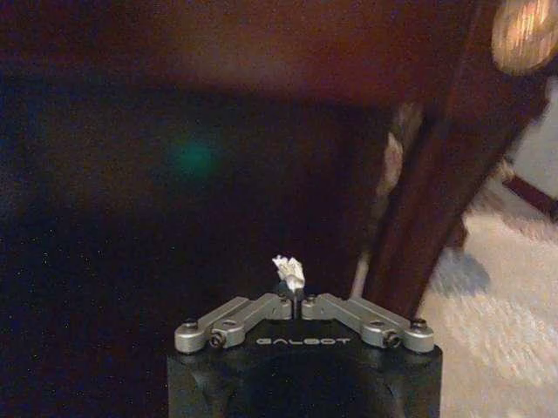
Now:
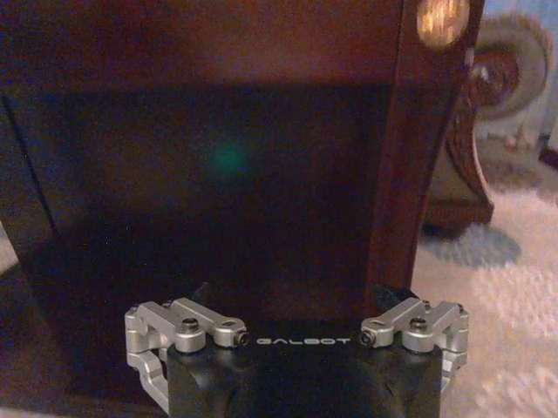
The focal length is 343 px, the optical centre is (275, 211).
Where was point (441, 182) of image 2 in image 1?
hidden
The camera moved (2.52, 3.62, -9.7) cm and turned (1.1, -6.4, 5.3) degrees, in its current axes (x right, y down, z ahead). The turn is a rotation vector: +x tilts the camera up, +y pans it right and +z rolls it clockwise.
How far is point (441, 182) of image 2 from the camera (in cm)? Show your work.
In image 1: hidden, so can't triangulate
Depth ~ 110.7 cm
